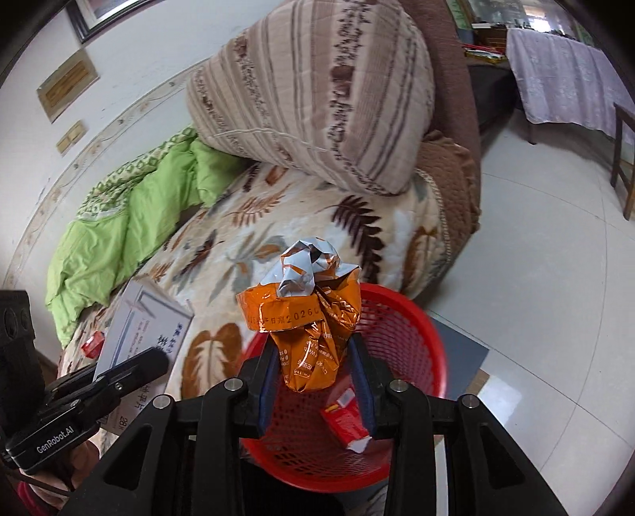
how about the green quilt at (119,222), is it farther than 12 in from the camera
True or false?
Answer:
True.
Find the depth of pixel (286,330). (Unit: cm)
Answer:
10.9
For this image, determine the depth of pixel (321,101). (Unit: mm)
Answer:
248
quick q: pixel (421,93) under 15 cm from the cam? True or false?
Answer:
False.
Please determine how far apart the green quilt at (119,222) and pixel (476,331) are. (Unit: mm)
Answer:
1188
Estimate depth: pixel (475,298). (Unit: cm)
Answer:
59.2
